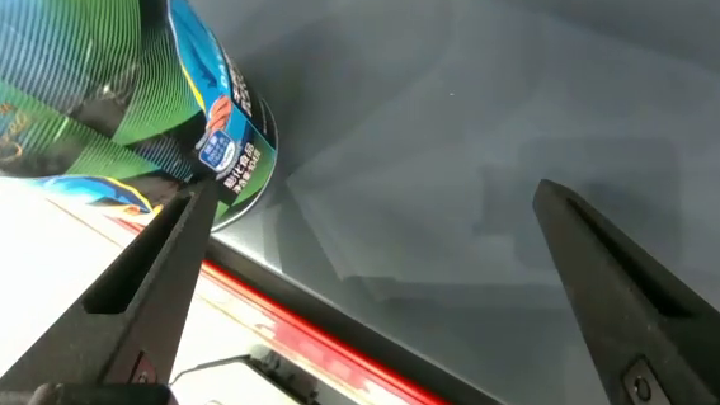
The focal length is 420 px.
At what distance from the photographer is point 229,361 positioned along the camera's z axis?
0.878m

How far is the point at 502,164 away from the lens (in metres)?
0.155

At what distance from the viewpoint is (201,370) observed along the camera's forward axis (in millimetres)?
867

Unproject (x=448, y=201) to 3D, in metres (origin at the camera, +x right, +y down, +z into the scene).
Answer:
(0.032, 0.000, 0.153)

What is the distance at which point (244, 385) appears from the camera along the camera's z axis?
859 millimetres

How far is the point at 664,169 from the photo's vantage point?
0.148m

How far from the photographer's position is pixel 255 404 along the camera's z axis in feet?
2.778

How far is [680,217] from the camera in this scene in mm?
144

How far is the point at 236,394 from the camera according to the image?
2.810ft

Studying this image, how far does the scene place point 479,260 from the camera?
14.7cm

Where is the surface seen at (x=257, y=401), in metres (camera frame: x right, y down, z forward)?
(-0.213, 0.412, 0.849)
